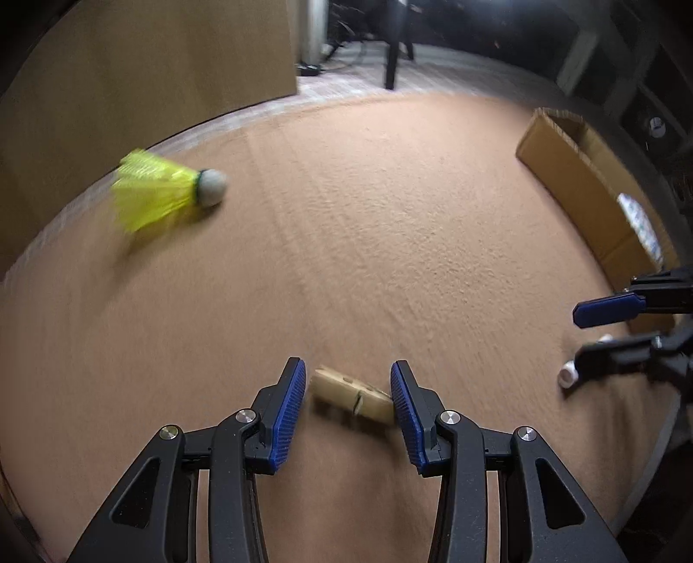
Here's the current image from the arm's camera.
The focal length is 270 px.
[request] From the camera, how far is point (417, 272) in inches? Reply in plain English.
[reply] The distance from the camera to point (417, 272) is 6.2 inches.
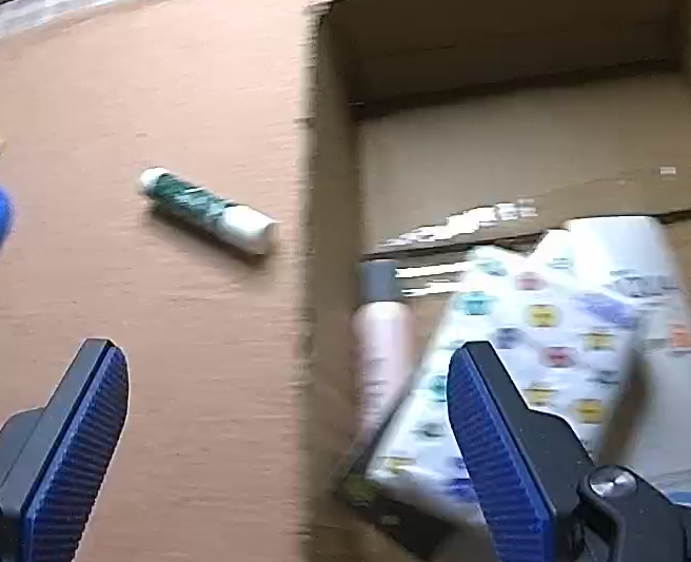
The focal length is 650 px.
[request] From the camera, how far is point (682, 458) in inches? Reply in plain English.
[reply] The distance from the camera to point (682, 458) is 6.8 inches.
